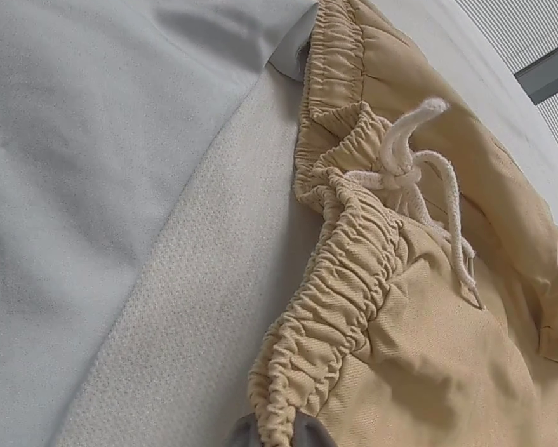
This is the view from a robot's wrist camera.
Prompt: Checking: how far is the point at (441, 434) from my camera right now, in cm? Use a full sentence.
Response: In this image, the depth of the point at (441, 434) is roughly 12.5 centimetres.

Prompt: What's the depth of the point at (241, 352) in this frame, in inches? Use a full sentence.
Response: From the viewpoint of this photo, the point at (241, 352) is 4.1 inches away.

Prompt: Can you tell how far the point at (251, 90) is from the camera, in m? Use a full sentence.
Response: From where the picture was taken, the point at (251, 90) is about 0.152 metres away.

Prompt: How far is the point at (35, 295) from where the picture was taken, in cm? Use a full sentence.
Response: Along the camera's viewing axis, the point at (35, 295) is 7.0 centimetres out.

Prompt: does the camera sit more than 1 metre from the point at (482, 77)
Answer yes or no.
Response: no

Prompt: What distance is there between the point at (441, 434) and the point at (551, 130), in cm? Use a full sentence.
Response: The Euclidean distance from the point at (441, 434) to the point at (551, 130) measures 165.4 centimetres.

